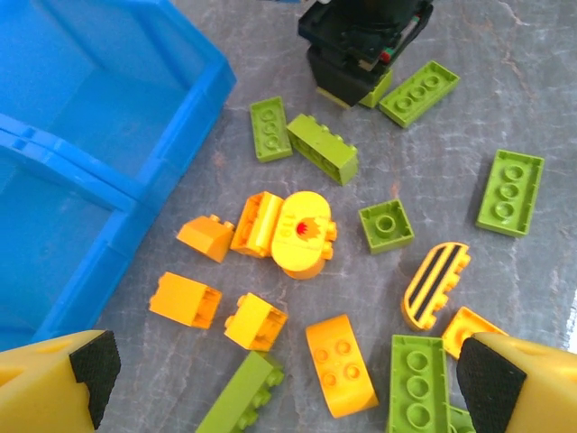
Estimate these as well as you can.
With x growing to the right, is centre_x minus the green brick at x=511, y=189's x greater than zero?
no
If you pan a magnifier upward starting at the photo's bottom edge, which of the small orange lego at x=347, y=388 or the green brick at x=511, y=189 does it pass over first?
the small orange lego
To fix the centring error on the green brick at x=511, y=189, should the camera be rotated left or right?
right
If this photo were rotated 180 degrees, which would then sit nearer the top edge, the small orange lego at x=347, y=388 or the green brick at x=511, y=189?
the small orange lego
